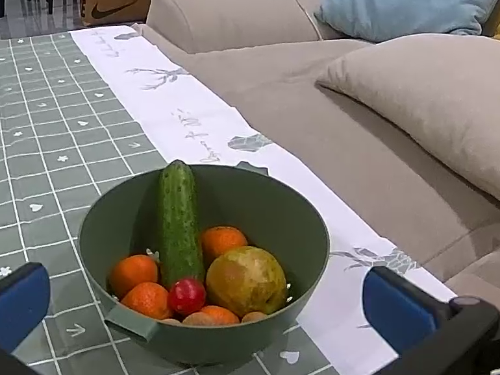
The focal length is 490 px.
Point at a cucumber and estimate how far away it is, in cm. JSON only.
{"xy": [176, 188], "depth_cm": 41.4}
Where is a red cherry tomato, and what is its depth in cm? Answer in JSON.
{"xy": [187, 297], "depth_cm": 34.8}
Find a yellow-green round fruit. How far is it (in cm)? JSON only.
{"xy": [245, 279], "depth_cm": 35.7}
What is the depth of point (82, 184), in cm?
56.1
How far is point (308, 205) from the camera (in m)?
0.40
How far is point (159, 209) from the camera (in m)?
0.41
